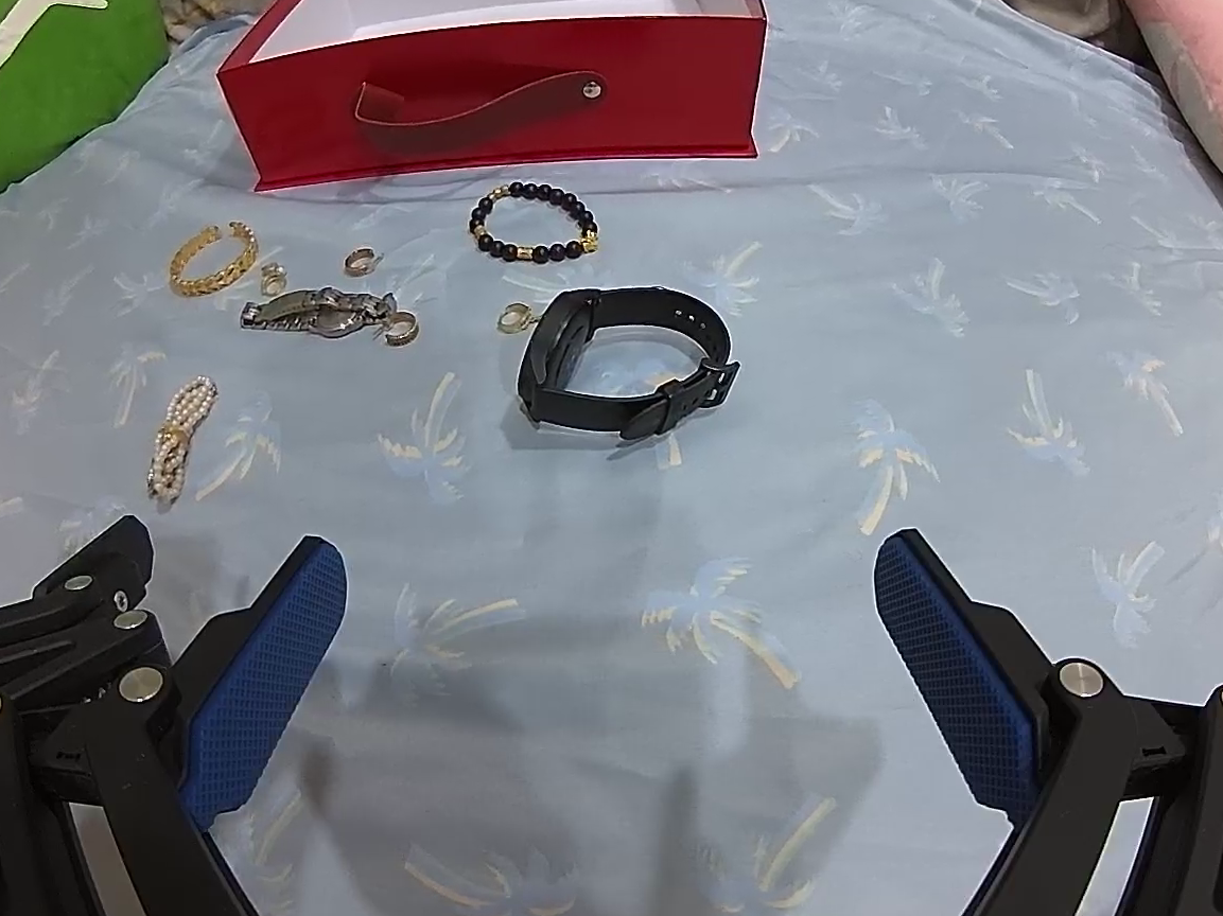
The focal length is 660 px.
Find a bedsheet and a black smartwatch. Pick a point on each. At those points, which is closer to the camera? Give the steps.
Bedsheet: at (610, 752), depth ≈ 17.5 cm
Black smartwatch: at (575, 316), depth ≈ 25.0 cm
Compare the depths: 17.5 < 25.0
Closer to the camera: bedsheet
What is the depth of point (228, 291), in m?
0.317
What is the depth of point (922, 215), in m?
0.347
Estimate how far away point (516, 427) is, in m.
0.257
